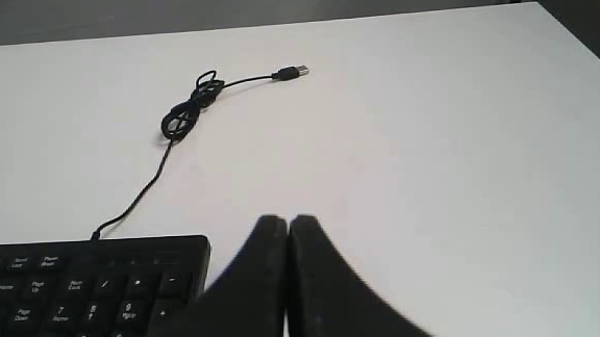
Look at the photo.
- Would the gripper still be short of the keyboard at x=61, y=307 after advancing 5 centimetres in the direction it points? Yes or no?
- yes
- teleop check: sideways distance from claw to the keyboard at x=61, y=307?
- 12.0 centimetres left, approximately.
